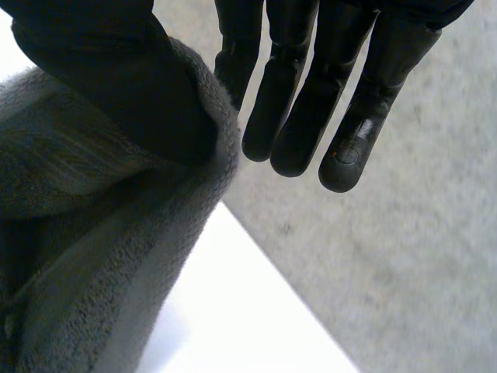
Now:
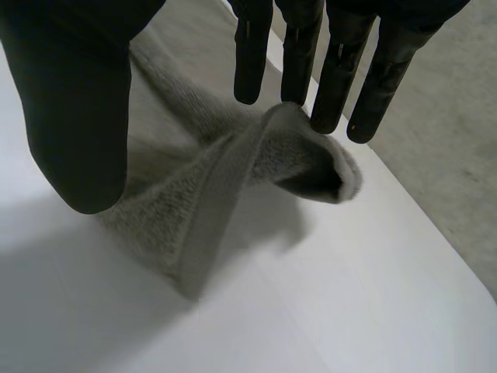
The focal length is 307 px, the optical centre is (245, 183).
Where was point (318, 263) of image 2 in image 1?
out of view
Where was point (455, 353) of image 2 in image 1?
out of view
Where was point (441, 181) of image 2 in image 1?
[347, 307]
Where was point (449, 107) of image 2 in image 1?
[345, 233]
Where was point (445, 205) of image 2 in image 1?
[353, 332]
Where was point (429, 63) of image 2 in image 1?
[324, 190]
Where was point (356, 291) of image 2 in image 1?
out of view
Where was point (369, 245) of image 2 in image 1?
out of view
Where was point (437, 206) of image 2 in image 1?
[346, 333]
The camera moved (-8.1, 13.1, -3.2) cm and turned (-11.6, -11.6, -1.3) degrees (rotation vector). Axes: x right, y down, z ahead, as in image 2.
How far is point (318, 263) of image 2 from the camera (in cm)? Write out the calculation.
Match in image 1: out of view, so can't triangulate
Estimated depth ~ 25.9 cm
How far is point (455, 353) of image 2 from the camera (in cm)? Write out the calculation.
Match in image 1: out of view, so can't triangulate
Estimated depth ~ 33.1 cm
